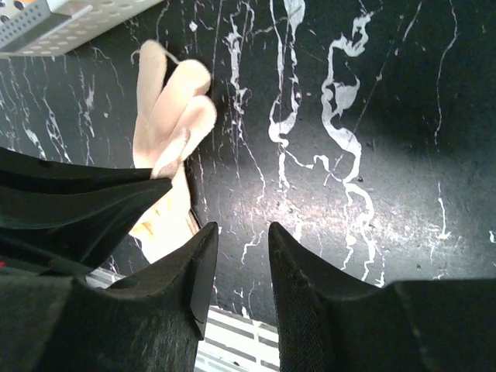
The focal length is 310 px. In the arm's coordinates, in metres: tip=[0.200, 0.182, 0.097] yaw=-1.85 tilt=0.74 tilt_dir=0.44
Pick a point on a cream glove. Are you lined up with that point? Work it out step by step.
Cream glove: pixel (176, 114)
Spot straight below the gripper: (306, 184)
Gap right in the picture: about -0.107 m
Gap up in the picture: about 0.044 m
Picture right, in the arm's axes = (cos(yaw), sin(yaw)) = (cos(-1.85), sin(-1.85)) = (-0.276, -0.961)
Picture up, in the arm's axes = (-sin(yaw), cos(yaw)) = (0.961, -0.276)
Move = gap right * picture right + gap up * picture up = -0.107 * (-0.276, -0.961) + 0.044 * (0.961, -0.276) = (0.072, 0.091) m
New position = tip + move = (0.200, 0.182) + (0.072, 0.091) = (0.272, 0.273) m
Distance to move = sqrt(0.072^2 + 0.091^2) = 0.116 m
Lined up (within 0.02 m)? 0.116 >= 0.02, so no
